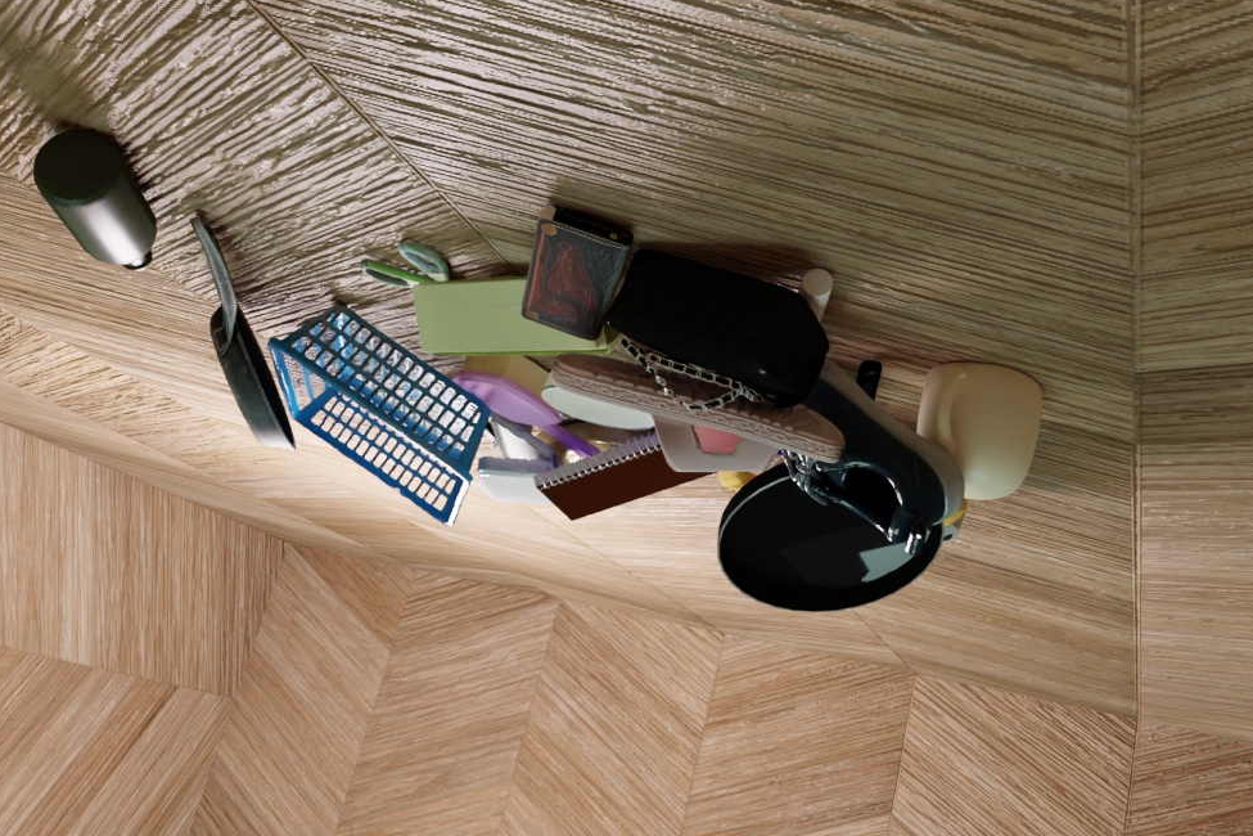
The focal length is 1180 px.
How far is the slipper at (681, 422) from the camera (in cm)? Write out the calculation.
Opposite edges: (550, 376), (842, 452)
True size across the line of sight ≈ 23.9 cm
Size in pixels = √((842 − 550)² + (452 − 376)²) = 302 px
Distance from the camera = focal length × true size / size in pixels = 1180 × 23.9 / 302 = 93.4 cm
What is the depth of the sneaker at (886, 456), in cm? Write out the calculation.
Opposite edges: (806, 397), (956, 515)
True size across the line of sight ≈ 16.0 cm
Size in pixels = √((956 − 806)² + (515 − 397)²) = 191 px
Distance from the camera = focal length × true size / size in pixels = 1180 × 16.0 / 191 = 98.8 cm
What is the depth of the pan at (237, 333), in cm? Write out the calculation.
Opposite edges: (191, 217), (286, 448)
True size across the line of sight ≈ 26.3 cm
Size in pixels = √((286 − 191)² + (448 − 217)²) = 250 px
Distance from the camera = focal length × true size / size in pixels = 1180 × 26.3 / 250 = 124.1 cm
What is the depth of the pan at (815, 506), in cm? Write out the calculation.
Opposite edges: (873, 387), (731, 583)
True size across the line of sight ≈ 23.5 cm
Size in pixels = √((873 − 731)² + (583 − 387)²) = 242 px
Distance from the camera = focal length × true size / size in pixels = 1180 × 23.5 / 242 = 114.6 cm
